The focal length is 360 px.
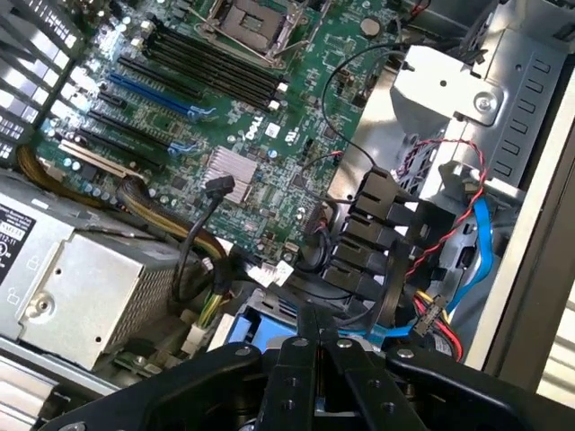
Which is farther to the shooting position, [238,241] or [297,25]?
[297,25]

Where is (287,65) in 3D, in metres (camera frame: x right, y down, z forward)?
(0.001, -0.160, 0.368)

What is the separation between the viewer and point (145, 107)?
13.99 inches

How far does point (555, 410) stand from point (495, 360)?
0.444ft

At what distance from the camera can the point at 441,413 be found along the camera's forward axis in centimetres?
9.2

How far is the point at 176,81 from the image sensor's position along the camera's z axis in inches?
13.91

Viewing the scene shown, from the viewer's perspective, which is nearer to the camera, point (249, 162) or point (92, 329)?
point (92, 329)

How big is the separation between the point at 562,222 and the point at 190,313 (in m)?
0.296

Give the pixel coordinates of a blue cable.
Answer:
(486, 256)

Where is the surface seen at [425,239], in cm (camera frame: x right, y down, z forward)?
(10.5, 1.5, 26.8)

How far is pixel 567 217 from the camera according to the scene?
0.203 meters

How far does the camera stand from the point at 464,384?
86 millimetres

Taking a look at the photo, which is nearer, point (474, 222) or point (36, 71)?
point (474, 222)

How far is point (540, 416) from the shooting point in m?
0.073

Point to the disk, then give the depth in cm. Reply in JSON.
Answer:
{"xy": [256, 325], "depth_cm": 20.8}

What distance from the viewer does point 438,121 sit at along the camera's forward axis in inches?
11.48

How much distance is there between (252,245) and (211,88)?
166mm

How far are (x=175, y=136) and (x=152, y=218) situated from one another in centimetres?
12.5

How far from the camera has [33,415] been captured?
0.340 metres
